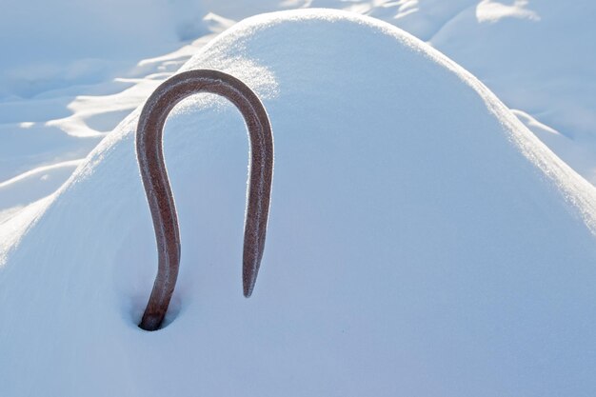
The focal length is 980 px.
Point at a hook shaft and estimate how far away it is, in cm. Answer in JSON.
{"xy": [163, 186], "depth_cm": 113.5}
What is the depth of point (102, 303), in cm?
120.3
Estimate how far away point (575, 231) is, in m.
1.323
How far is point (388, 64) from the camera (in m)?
1.405
